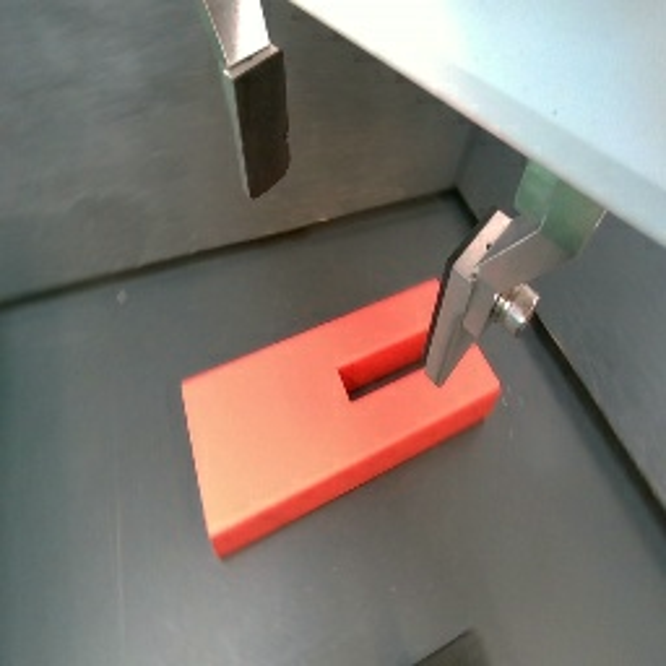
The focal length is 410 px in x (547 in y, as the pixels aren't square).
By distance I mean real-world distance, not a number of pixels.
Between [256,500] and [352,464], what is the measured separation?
4.4 centimetres

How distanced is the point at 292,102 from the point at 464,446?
19.5 cm

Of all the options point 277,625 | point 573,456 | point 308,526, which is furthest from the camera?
point 573,456

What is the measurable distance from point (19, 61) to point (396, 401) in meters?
0.255

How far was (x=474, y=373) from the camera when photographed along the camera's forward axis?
0.210 m

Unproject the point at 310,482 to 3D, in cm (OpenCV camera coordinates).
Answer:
(-0.6, 5.0, 18.0)

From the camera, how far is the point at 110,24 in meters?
0.238

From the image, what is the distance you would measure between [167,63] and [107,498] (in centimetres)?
19.3

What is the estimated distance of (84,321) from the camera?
0.248 metres

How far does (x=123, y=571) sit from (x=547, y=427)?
0.222 metres

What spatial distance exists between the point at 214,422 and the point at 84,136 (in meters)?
0.161

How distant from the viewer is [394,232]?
0.294m

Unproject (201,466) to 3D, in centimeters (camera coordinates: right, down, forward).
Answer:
(-5.5, 4.5, 18.1)

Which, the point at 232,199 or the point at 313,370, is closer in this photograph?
the point at 313,370

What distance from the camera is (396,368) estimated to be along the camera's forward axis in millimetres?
234

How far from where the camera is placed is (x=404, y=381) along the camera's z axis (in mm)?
206

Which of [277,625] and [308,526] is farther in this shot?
[308,526]

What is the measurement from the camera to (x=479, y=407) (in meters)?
0.208

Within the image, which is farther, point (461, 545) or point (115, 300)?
point (115, 300)

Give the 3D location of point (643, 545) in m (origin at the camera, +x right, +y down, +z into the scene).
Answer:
(0.154, 0.077, 0.195)

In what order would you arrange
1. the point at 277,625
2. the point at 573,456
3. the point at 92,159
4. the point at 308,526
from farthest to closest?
1. the point at 92,159
2. the point at 573,456
3. the point at 308,526
4. the point at 277,625

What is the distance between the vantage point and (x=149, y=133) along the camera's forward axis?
25.1 centimetres

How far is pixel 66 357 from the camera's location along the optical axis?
23.4cm
